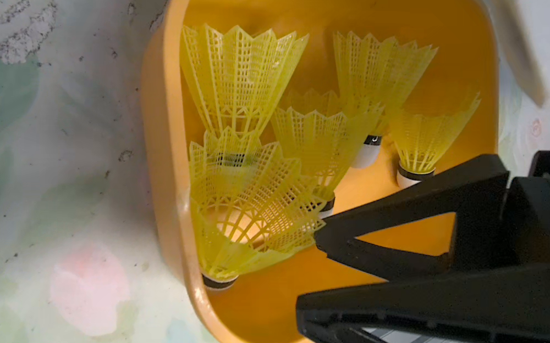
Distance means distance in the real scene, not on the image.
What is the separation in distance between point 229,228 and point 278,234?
0.081 ft

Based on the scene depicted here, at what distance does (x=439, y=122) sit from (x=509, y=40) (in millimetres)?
184

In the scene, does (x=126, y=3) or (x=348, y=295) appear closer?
(x=348, y=295)

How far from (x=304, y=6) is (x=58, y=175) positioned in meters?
0.149

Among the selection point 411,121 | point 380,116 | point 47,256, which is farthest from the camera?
point 411,121

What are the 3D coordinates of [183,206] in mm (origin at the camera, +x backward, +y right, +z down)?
(-128, -32, 12)

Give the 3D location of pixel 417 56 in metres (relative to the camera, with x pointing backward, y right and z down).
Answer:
(-0.221, 0.082, -0.061)

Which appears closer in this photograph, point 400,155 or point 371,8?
point 371,8

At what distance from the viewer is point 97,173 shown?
0.563 feet

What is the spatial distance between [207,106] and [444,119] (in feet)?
0.588

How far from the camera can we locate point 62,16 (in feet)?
0.524

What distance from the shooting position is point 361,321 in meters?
0.128

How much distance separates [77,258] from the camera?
0.168m

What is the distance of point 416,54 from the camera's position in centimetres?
21.9

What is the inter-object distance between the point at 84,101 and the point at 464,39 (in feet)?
0.792

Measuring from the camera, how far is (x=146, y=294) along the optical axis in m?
0.190

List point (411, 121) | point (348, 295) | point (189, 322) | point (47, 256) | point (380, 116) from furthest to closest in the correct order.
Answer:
point (411, 121) > point (380, 116) > point (189, 322) > point (47, 256) > point (348, 295)

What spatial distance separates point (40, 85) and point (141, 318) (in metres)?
0.116

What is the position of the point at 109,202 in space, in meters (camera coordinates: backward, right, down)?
(-0.176, -0.081, 0.015)

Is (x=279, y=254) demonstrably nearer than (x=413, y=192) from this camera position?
No

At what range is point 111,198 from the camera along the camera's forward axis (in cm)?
17.6

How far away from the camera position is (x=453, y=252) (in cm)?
15.6

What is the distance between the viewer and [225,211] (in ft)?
0.573
